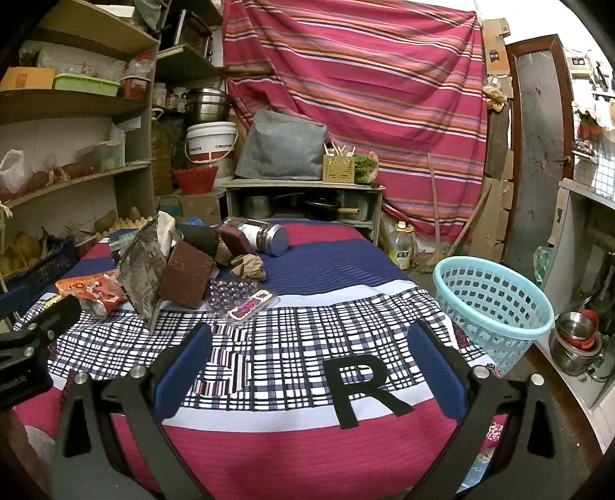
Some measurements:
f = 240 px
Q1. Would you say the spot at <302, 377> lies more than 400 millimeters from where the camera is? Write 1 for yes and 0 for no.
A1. 0

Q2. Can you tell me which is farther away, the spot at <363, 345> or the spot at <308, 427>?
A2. The spot at <363, 345>.

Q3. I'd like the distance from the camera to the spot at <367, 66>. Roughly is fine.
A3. 1087 millimeters.

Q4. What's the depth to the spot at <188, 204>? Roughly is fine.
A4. 953 millimeters.

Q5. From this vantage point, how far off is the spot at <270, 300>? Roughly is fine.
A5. 303 millimeters.

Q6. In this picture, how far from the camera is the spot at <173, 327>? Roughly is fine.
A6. 248 millimeters.

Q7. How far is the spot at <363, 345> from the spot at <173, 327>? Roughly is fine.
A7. 226 millimeters.

